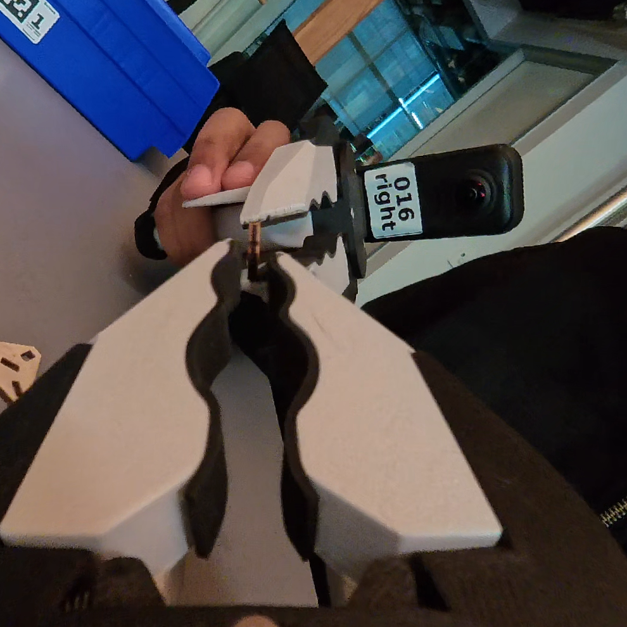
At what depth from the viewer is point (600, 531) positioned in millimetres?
70

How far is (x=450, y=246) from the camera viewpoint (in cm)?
317.9

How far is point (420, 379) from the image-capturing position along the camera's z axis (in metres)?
0.091

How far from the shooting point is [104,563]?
0.199 feet

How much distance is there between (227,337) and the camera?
10.5cm

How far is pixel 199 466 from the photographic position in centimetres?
7.2

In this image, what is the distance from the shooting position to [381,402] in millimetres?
86

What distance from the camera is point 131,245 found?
32.2 centimetres

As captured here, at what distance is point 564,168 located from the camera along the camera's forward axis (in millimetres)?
3152
